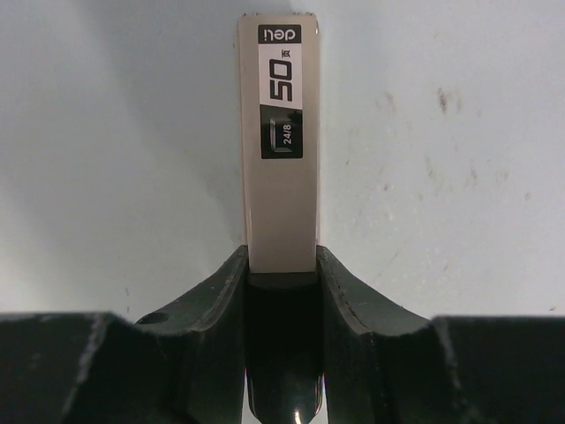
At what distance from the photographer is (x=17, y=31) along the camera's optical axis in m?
0.125

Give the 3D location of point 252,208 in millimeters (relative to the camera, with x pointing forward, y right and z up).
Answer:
(112, -11, 2)

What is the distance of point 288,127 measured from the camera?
0.106m

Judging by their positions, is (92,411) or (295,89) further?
(295,89)

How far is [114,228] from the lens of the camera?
15.2cm

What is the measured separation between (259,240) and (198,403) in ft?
0.191

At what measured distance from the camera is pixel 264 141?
10.6 cm

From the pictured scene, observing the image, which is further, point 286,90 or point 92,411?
point 286,90

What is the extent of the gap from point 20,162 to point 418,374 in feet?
0.546

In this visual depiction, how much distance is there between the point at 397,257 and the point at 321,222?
0.040 meters

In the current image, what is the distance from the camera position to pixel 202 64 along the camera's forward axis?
0.129m

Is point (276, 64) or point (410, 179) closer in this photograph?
point (276, 64)

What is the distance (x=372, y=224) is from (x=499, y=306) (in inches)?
3.13

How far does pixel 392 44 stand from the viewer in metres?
0.127

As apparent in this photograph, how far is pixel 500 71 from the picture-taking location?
130 mm

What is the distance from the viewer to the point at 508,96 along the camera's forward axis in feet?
0.439

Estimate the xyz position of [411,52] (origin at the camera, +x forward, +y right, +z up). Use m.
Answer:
(0.128, 0.047, 0.061)

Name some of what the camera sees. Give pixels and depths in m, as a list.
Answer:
- beige stapler (279, 150): 0.107 m
